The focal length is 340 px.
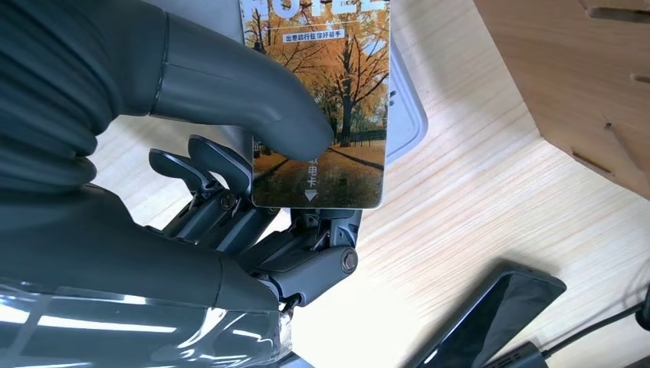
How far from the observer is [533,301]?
37.3cm

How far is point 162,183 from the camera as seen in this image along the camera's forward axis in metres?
0.245

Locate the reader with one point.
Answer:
(405,119)

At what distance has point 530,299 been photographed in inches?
14.56

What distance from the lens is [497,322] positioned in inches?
14.92

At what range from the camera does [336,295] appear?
0.326 meters

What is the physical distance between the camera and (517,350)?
432 mm

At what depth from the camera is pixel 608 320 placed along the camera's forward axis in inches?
16.74

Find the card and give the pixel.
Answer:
(325, 92)
